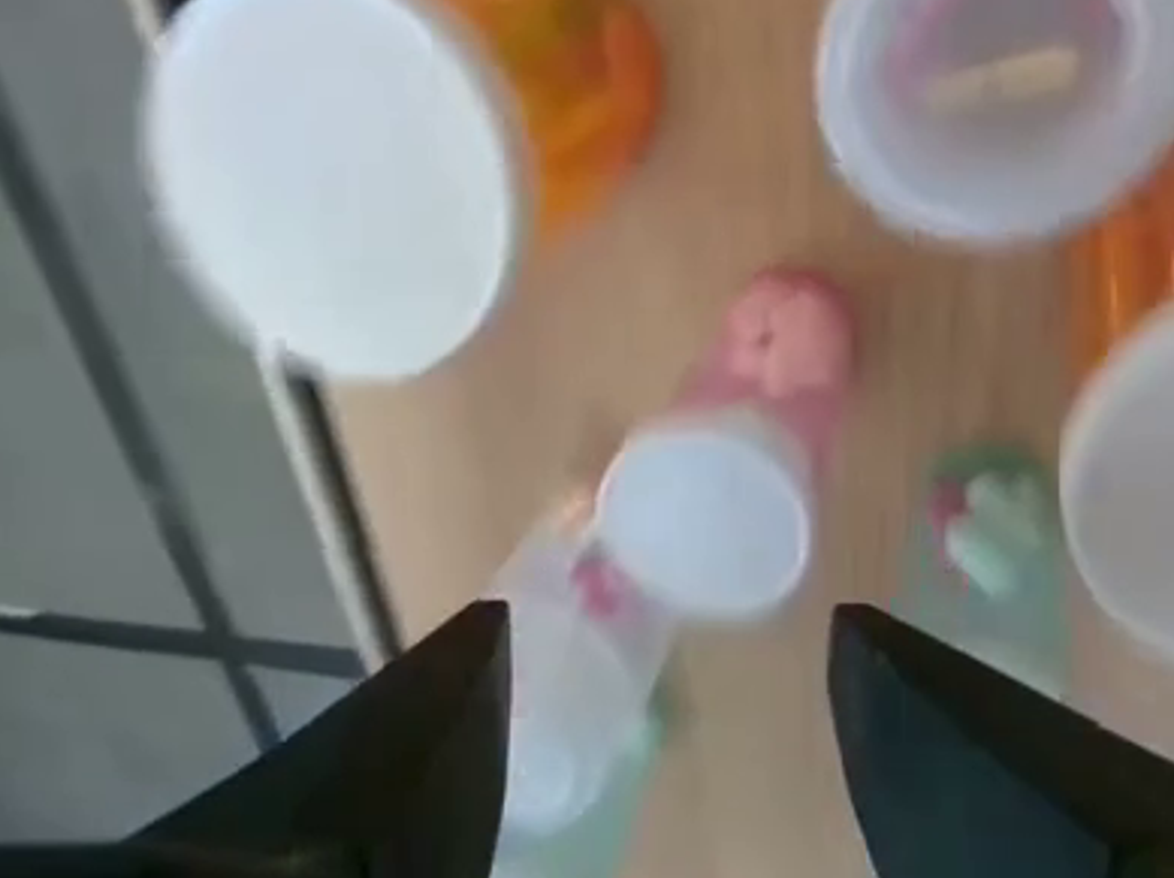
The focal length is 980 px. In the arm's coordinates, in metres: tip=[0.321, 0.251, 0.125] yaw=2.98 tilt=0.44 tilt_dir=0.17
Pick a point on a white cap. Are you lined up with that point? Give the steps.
White cap: at (339, 167)
Where the gripper would land: (716, 574)
Offset right in the picture ≈ -0.039 m
Offset up in the picture ≈ 0.048 m
Picture right, in the arm's axes = (cos(yaw), sin(yaw)) = (cos(2.98), sin(2.98)) = (-0.987, 0.161)
Picture up, in the arm's axes = (-sin(yaw), cos(yaw)) = (-0.161, -0.987)
Move = offset right × picture right + offset up × picture up = -0.039 × (-0.987, 0.161) + 0.048 × (-0.161, -0.987) = (0.031, -0.054) m
Target = tip + move = (0.321, 0.251) + (0.031, -0.054) = (0.352, 0.197) m
Distance to move = √(0.031² + (-0.054)²) = 0.062 m
Lined up (within 0.02 m)? 0.062 ≥ 0.02, so no
